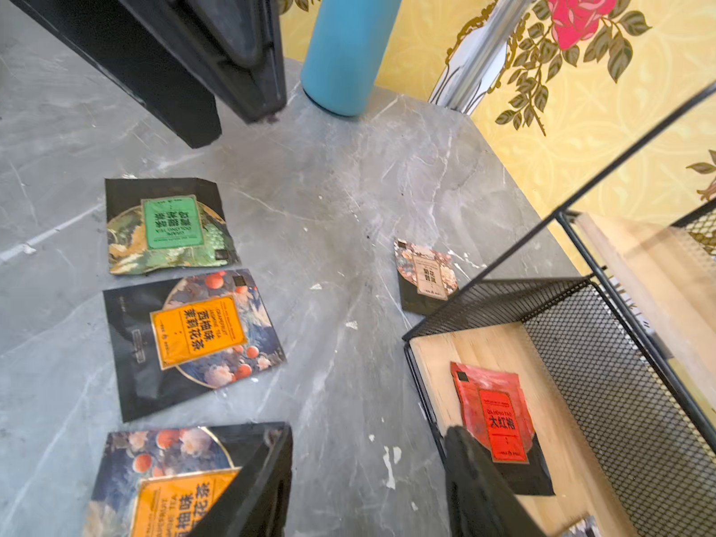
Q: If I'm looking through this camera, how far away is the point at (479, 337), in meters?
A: 0.299 m
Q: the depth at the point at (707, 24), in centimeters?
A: 36.4 cm
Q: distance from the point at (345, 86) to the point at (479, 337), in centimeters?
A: 34.0 cm
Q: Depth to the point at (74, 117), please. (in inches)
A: 10.3 in
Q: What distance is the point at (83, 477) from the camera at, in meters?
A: 0.149 m
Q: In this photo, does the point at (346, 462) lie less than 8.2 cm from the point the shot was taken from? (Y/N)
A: N
